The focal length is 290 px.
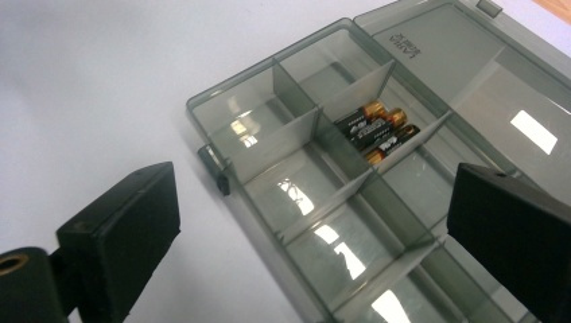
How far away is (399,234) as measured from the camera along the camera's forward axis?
0.580 ft

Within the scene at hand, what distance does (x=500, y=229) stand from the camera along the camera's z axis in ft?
0.250

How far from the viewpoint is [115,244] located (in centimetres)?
6.2

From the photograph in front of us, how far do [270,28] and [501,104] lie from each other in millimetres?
196

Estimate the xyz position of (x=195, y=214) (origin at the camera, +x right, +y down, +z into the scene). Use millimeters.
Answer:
(-58, 35, 190)

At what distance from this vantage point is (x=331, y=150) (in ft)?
0.634

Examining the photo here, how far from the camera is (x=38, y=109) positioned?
0.221 meters

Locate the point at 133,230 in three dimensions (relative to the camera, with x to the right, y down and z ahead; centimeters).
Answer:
(-3.5, 1.6, 6.8)

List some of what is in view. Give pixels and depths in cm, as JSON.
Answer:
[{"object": "batteries", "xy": [376, 127], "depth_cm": 20.1}, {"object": "divider", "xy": [360, 93], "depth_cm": 19.7}]

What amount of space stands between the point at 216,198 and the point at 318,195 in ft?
0.223

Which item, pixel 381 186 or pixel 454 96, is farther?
pixel 454 96

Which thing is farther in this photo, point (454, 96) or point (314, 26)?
point (314, 26)

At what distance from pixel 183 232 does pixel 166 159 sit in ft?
0.177

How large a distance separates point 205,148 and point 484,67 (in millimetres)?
230

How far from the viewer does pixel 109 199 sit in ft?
0.224

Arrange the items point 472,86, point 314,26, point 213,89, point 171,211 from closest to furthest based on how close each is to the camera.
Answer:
point 171,211, point 213,89, point 472,86, point 314,26

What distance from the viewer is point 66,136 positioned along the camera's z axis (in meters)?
0.212

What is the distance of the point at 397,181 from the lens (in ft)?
0.648
